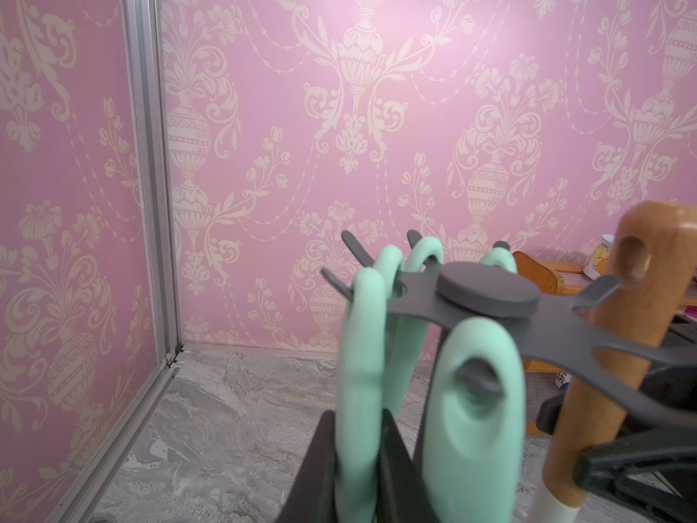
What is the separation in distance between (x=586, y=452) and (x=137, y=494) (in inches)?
19.43

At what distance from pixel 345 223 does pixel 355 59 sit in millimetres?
260

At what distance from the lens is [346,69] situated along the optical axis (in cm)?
47.9

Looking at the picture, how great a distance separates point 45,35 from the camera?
1.008 ft

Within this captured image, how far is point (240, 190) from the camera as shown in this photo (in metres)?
0.54

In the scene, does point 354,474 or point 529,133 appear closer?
point 354,474

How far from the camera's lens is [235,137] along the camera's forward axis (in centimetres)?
51.0

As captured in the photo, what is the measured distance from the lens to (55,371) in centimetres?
37.1

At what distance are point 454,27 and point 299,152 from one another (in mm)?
315

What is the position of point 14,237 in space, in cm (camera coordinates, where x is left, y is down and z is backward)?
(33.3, -2.3, -30.1)

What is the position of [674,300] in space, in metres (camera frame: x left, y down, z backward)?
(-0.121, 0.013, -0.105)

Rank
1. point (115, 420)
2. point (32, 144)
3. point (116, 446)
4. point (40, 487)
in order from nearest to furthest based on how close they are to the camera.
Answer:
point (32, 144), point (40, 487), point (116, 446), point (115, 420)

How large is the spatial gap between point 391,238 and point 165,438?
0.48 m

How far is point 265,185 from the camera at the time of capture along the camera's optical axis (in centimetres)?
54.3

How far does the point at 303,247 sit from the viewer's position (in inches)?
23.26

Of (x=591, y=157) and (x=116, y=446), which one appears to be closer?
(x=116, y=446)

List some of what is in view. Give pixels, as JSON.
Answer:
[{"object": "crown", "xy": [487, 290]}]

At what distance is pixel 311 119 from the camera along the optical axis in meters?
0.51
